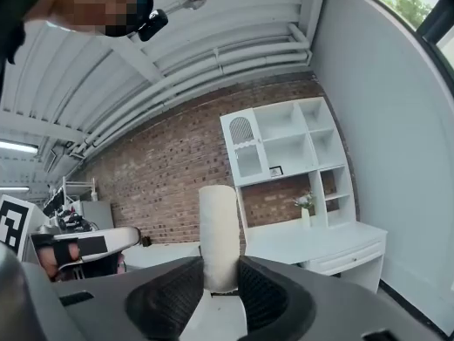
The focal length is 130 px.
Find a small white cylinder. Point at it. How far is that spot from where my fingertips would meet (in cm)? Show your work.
Where the fingertips would meet: at (214, 252), depth: about 10.7 cm
Small white cylinder: at (219, 232), depth: about 10.3 cm
Ahead = object depth - fingertip depth = 10.3 - 10.7 = -0.4 cm
Right of the fingertips: about 0.4 cm
Down from the fingertips: about -1.9 cm
Straight-line distance = sqrt(ahead^2 + right^2 + down^2) = sqrt((-0.4)^2 + 0.4^2 + (-1.9)^2) = 2.0 cm
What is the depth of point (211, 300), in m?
1.275
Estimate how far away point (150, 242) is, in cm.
156.9
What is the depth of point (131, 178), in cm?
174.3
